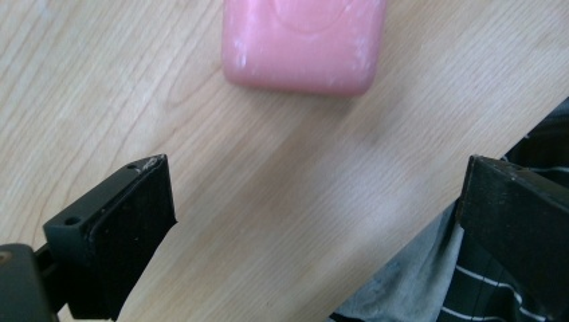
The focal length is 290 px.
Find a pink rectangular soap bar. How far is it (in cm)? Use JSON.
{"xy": [301, 43], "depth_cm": 9.0}
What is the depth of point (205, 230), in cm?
14.0
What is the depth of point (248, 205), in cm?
13.6
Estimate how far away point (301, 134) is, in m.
0.128
